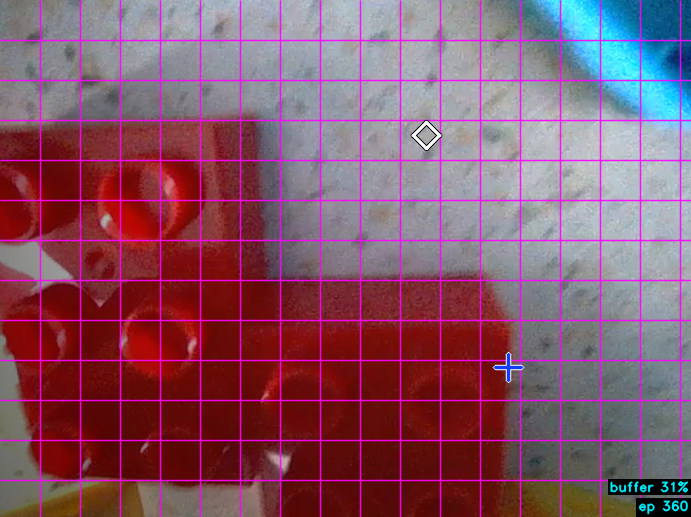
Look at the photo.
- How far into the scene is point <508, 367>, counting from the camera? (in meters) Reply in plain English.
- About 0.064 meters from the camera.
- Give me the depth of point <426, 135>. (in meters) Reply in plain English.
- It's roughly 0.077 meters from the lens.
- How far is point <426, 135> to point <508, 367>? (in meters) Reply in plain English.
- About 0.032 meters, straight-line.
